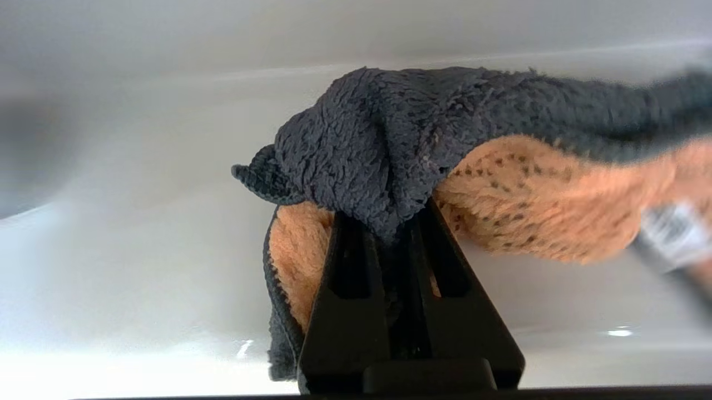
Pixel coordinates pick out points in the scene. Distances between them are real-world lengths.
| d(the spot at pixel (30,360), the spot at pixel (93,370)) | 4 cm |
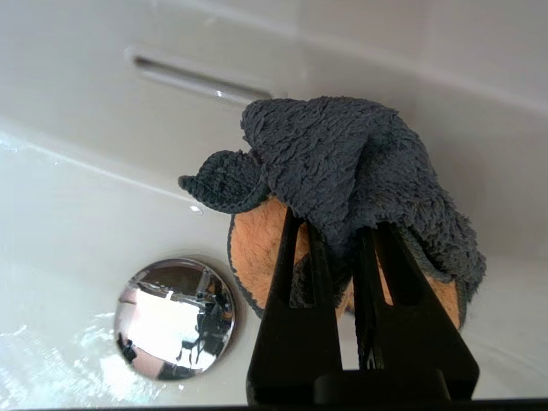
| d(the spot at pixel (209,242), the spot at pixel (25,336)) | 11 cm |
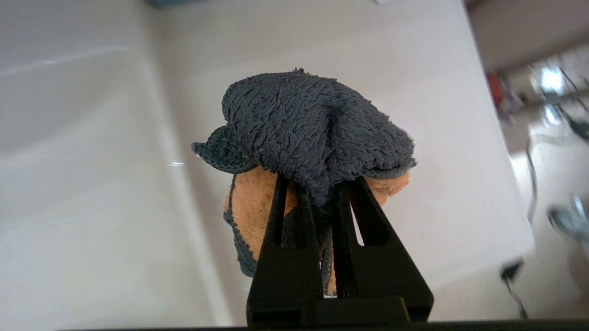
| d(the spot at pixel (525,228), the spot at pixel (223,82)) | 41 cm |
